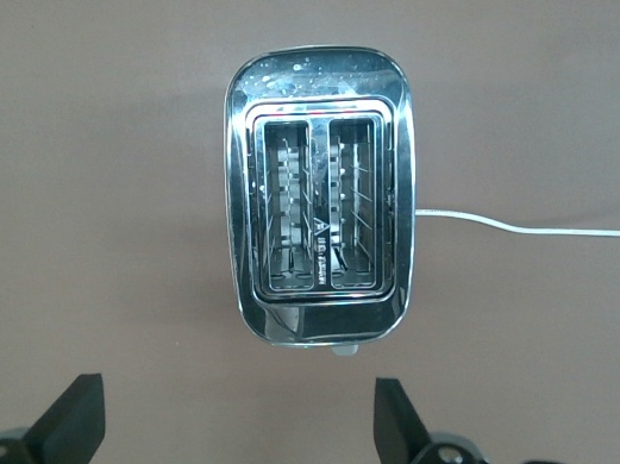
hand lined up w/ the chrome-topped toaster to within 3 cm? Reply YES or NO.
NO

